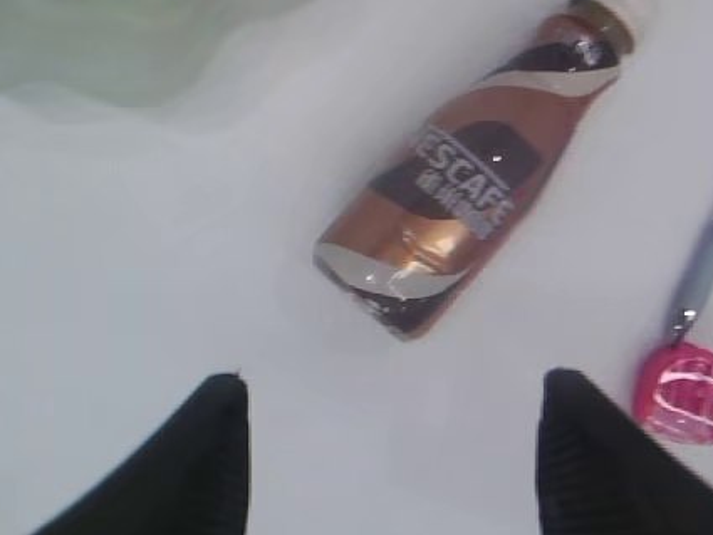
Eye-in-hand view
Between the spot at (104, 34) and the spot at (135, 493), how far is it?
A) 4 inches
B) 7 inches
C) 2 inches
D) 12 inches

D

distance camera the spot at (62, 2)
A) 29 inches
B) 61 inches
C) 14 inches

C

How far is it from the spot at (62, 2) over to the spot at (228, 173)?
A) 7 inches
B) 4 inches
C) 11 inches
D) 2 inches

B

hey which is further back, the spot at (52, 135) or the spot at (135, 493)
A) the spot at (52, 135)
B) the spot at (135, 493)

A

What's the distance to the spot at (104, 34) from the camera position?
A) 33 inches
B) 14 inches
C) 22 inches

B

